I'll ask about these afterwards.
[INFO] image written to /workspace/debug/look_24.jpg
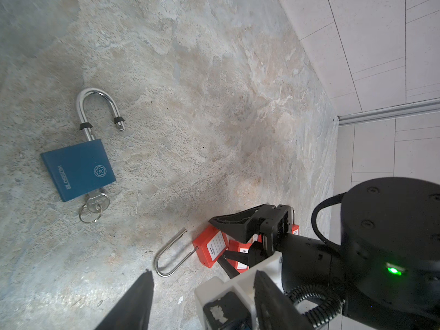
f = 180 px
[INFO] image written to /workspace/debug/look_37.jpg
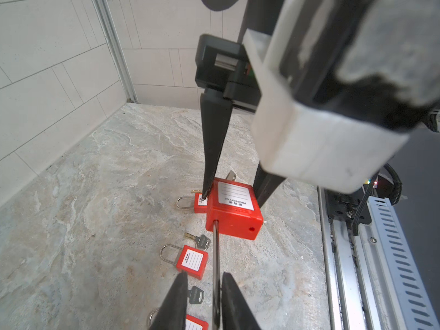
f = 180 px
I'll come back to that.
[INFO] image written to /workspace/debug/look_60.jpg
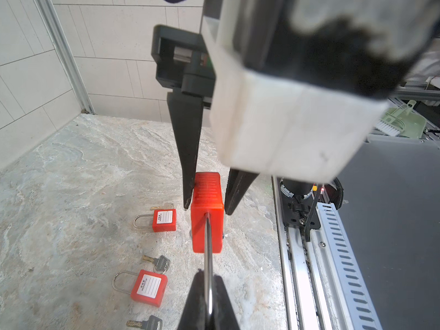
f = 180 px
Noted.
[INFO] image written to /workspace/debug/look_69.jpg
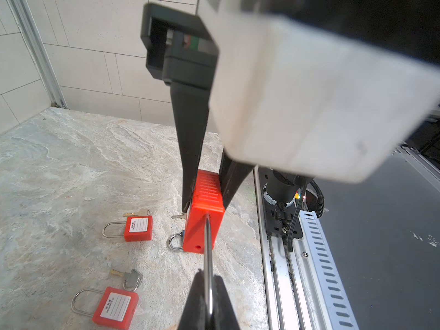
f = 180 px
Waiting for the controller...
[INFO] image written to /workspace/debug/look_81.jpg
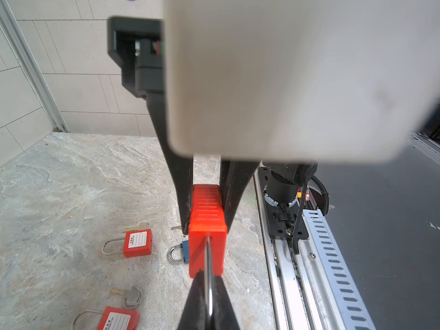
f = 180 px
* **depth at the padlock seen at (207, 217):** 10.4 centimeters.
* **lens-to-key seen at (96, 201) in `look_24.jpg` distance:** 15.7 centimeters.
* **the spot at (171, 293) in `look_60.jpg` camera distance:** 28.5 centimeters.
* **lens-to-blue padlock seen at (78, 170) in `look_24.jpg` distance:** 14.3 centimeters.
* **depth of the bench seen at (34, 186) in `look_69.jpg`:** 36.8 centimeters.
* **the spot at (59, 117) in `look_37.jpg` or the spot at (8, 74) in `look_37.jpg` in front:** The spot at (8, 74) in `look_37.jpg`.
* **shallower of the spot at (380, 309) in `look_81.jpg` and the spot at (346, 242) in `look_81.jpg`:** The spot at (380, 309) in `look_81.jpg`.
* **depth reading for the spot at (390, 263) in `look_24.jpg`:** 10.6 centimeters.
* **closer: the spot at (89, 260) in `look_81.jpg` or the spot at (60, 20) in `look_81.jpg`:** The spot at (89, 260) in `look_81.jpg`.
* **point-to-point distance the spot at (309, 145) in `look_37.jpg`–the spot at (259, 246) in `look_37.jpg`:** 33.5 centimeters.
